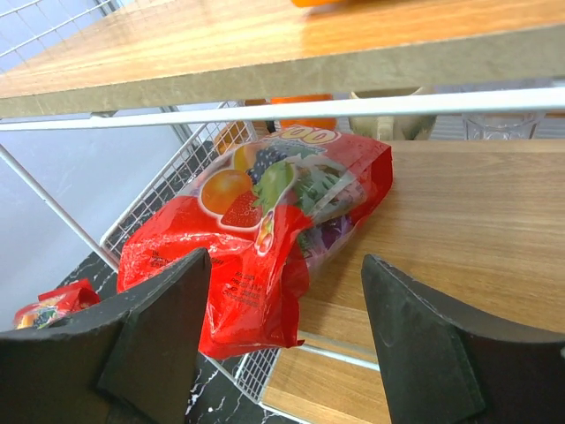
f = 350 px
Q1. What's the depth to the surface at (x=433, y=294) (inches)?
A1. Roughly 3.8 inches

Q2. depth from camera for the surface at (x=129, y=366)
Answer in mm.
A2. Roughly 75 millimeters

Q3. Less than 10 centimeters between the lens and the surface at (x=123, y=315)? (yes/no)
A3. Yes

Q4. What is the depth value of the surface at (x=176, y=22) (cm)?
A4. Roughly 13.2 centimeters

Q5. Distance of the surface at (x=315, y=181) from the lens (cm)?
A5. Roughly 19.4 centimeters

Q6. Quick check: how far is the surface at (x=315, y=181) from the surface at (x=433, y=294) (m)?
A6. Roughly 0.110 meters

